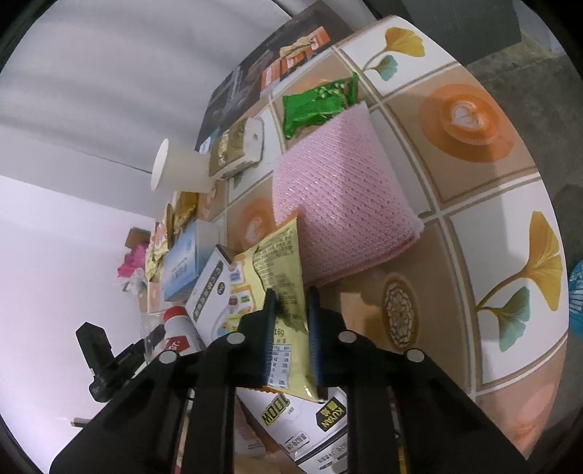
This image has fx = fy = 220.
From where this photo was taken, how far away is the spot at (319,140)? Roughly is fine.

13 centimetres

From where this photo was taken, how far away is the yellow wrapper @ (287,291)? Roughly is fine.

11 centimetres

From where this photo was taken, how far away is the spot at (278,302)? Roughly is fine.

11 centimetres

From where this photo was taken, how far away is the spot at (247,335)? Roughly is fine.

8 centimetres

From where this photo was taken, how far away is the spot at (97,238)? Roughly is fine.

106 centimetres

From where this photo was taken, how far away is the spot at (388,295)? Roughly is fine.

11 centimetres

